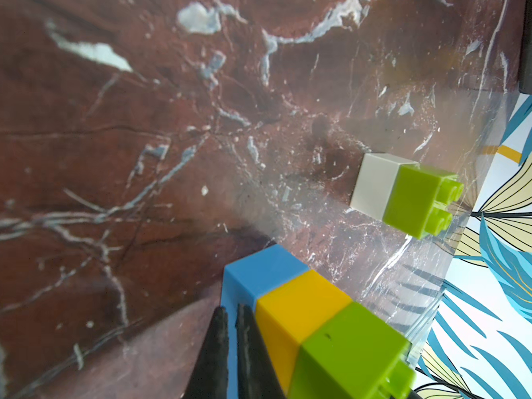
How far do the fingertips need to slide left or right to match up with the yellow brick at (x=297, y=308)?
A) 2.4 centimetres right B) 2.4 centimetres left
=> A) 2.4 centimetres right
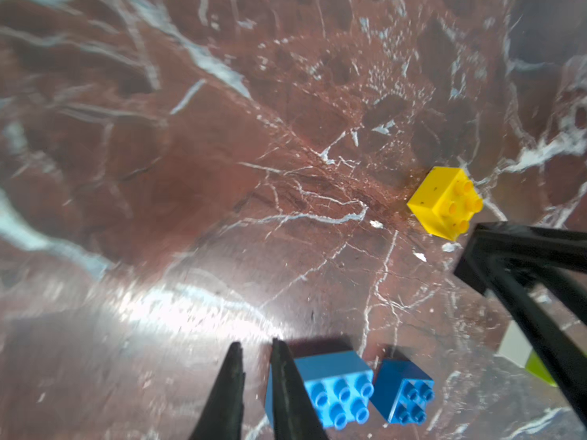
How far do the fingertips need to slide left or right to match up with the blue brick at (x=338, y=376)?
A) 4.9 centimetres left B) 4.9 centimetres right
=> B) 4.9 centimetres right
